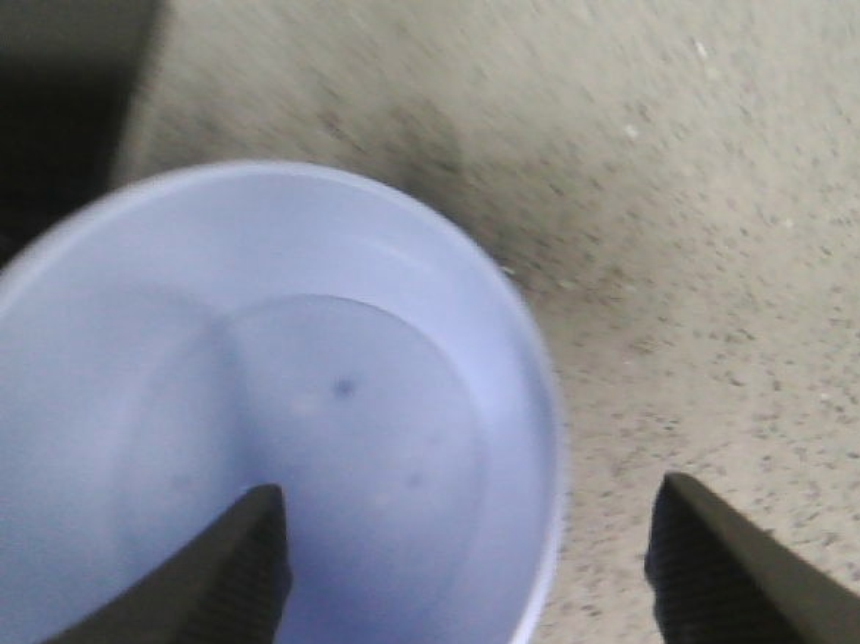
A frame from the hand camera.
* **gripper advance to level with the light blue bowl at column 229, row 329 (inches):** 4.4
* **the light blue bowl horizontal side vs hand:** left
